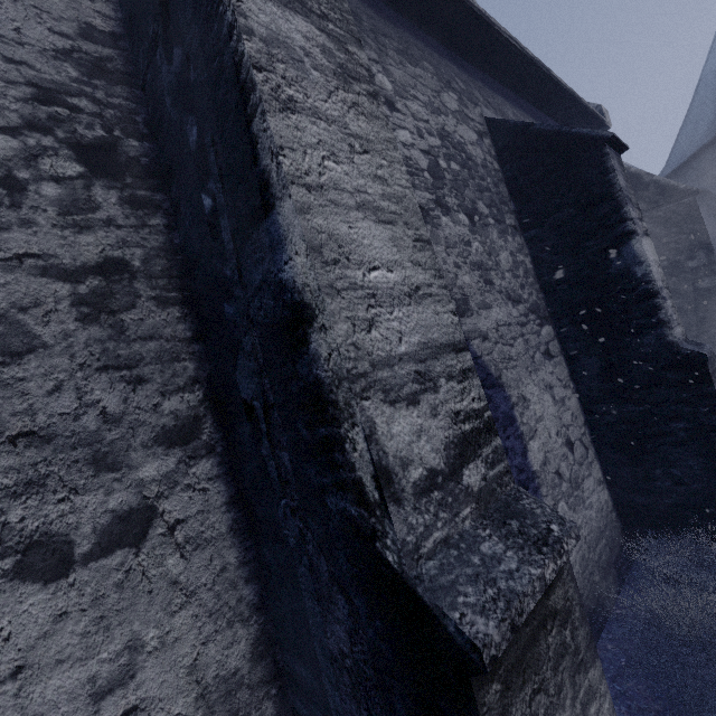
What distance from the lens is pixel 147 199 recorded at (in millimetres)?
1801

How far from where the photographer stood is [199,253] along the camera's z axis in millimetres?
1673

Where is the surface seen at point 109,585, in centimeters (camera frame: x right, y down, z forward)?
(-94, 86, 136)

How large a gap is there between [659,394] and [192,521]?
4.65 meters

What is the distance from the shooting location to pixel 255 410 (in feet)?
4.81

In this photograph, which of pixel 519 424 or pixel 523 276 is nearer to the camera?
pixel 519 424

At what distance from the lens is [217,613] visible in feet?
5.09

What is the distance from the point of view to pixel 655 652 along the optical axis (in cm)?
292

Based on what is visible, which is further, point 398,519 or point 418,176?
point 418,176

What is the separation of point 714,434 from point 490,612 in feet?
14.1

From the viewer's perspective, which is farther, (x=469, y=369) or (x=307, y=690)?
(x=307, y=690)

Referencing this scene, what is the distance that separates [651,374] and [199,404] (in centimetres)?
455

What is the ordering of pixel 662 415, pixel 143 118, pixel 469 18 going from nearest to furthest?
pixel 143 118, pixel 662 415, pixel 469 18

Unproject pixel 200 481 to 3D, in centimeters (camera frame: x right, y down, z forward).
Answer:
(-72, 57, 164)

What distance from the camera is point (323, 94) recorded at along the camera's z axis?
1.30 meters

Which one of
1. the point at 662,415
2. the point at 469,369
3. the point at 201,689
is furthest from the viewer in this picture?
the point at 662,415

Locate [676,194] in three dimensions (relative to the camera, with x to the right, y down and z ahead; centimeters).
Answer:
(639, -329, 719)

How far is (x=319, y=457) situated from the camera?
115 cm

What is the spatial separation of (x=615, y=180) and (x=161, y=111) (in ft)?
14.4

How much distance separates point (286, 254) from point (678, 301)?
29.8ft

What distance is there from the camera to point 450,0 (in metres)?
4.06

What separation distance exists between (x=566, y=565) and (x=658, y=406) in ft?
12.4

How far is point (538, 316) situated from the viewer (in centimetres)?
435
